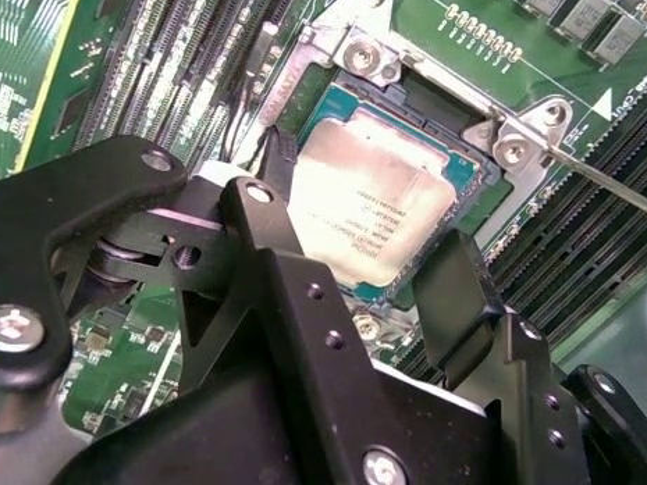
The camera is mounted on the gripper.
Q: Find the depth of the black square socket seen at (x=404, y=114). Round it.
A: 6 inches
Q: Depth estimate for the point at (x=208, y=46), please. Round it.
A: 5 inches
Q: please estimate depth for the point at (x=52, y=198)
Round it.
A: 3 inches
Q: camera-to-point at (x=562, y=103) minus camera-to-point at (x=312, y=459)? Round it.
A: 3 inches
Q: Which is farther away in this picture, the point at (x=53, y=95) or the point at (x=582, y=234)?
A: the point at (x=582, y=234)
Q: Estimate the real-world distance between the black square socket seen at (x=404, y=114) and the point at (x=312, y=459). Round it.
A: 4 inches
Q: How far is the point at (x=52, y=198) located from the point at (x=582, y=234)? Round it.
A: 5 inches
